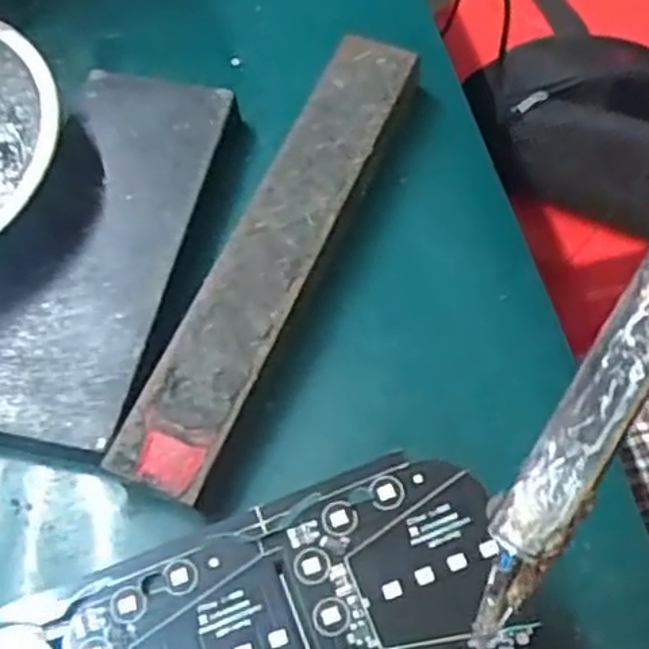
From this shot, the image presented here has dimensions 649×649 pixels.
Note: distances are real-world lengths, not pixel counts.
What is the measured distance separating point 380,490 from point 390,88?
0.552ft

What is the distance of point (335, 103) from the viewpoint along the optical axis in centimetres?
31.7

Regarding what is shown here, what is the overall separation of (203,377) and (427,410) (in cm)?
7.5

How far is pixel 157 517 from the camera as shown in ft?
0.873

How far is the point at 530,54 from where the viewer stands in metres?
0.610

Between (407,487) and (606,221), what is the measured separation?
42.5 centimetres

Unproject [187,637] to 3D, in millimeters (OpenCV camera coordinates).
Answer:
(-32, 73, 198)

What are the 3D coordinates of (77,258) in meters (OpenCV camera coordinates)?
(-0.085, -0.023, 0.295)

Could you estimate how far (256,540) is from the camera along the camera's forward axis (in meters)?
0.209

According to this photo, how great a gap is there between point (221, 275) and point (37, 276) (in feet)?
0.216

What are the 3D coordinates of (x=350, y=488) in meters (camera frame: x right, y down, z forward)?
(0.007, 0.041, 0.213)

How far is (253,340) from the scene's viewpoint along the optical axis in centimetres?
27.3

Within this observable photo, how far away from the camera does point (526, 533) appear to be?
0.551 feet

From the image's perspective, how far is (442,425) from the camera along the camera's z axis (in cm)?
28.0

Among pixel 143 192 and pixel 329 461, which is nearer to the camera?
pixel 329 461

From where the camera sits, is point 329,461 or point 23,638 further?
point 329,461

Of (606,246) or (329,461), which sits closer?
(329,461)

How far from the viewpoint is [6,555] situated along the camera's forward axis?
0.265 metres

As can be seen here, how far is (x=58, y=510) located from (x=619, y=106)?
18.33 inches

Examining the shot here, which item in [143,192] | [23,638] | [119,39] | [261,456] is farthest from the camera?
[119,39]

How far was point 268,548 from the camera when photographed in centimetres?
20.8

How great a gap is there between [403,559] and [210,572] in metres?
0.047

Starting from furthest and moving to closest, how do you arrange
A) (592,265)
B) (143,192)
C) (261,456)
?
(592,265) > (143,192) > (261,456)
